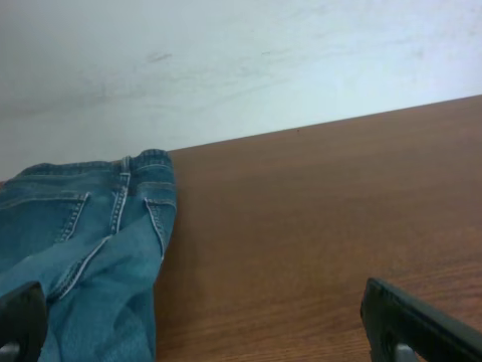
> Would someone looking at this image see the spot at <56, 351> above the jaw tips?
No.
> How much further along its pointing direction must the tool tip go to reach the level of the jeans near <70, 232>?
Approx. 22.1cm.
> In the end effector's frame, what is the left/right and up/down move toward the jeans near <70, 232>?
14.6cm left and 13.2cm down.
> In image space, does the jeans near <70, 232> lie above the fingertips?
Yes.
